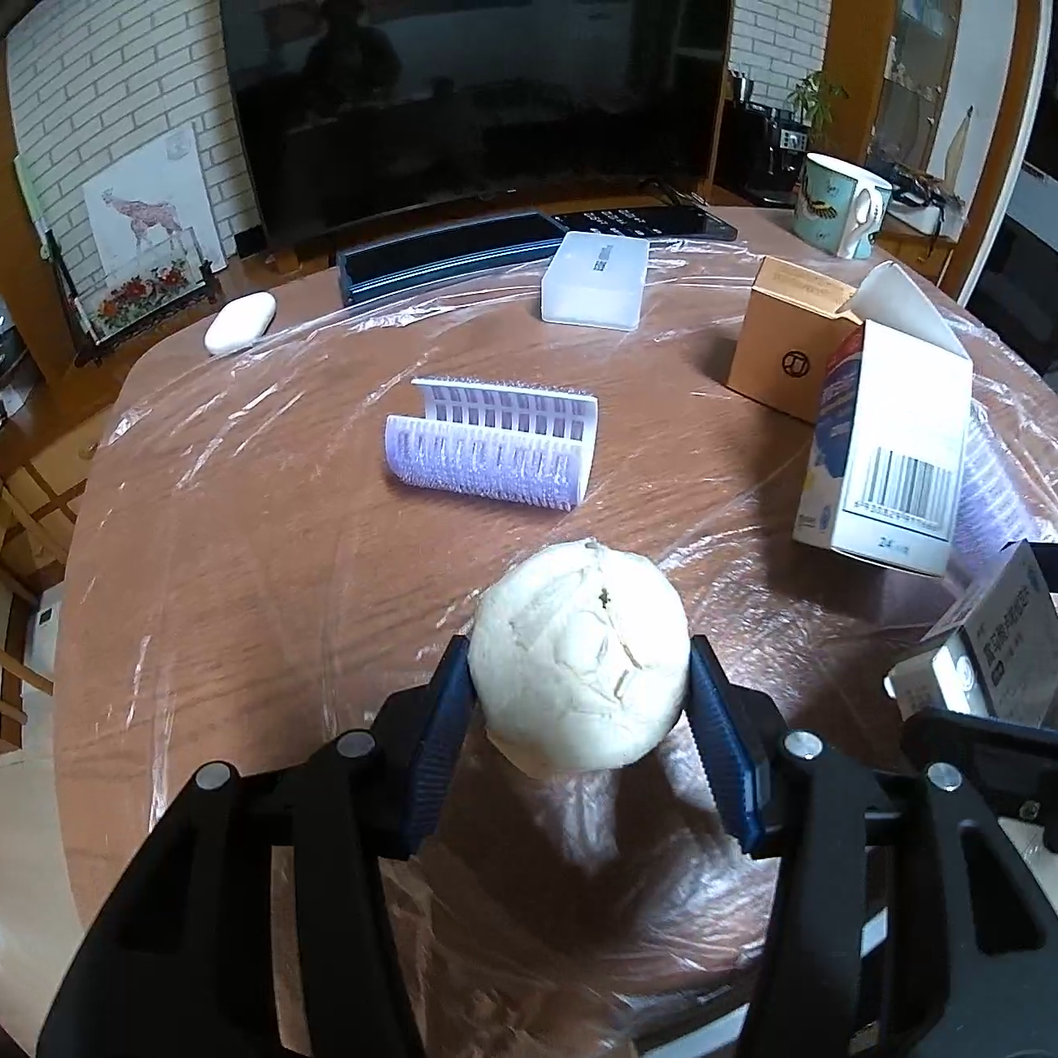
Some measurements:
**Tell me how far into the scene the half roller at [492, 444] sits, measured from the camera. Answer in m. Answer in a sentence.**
The half roller at [492, 444] appears at a camera distance of 0.158 m.

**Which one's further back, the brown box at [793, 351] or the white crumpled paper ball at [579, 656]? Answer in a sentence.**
Between the brown box at [793, 351] and the white crumpled paper ball at [579, 656], the object deeper in the scene is the brown box.

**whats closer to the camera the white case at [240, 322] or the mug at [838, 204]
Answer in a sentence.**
The white case at [240, 322] and the mug at [838, 204] differ in depth, and the closer of them is the white case.

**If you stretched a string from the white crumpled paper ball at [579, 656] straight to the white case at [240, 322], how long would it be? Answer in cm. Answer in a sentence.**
Between the white crumpled paper ball at [579, 656] and the white case at [240, 322], the distance is 30.3 cm.

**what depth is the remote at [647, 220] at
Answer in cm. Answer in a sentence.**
Measured from the camera, the remote at [647, 220] is 33.8 cm away.

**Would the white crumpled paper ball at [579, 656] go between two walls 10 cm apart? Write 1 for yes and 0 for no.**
1

